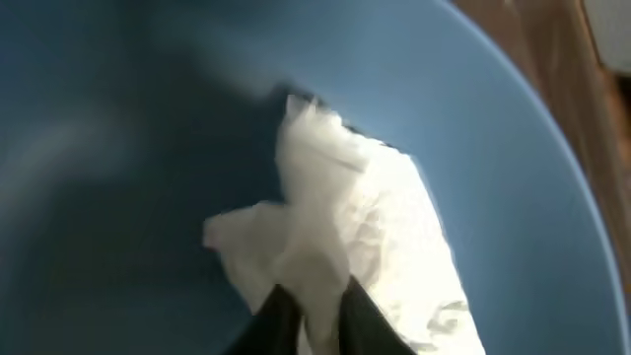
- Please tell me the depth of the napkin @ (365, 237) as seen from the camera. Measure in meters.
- Looks like 0.10 m.
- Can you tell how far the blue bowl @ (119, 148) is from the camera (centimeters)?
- The camera is 9 cm from the blue bowl @ (119, 148).
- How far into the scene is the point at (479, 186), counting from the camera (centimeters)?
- 10 cm from the camera.
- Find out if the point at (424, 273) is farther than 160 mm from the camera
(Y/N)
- N
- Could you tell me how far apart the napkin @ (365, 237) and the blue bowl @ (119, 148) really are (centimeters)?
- approx 8 cm
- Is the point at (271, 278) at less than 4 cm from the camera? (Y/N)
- N
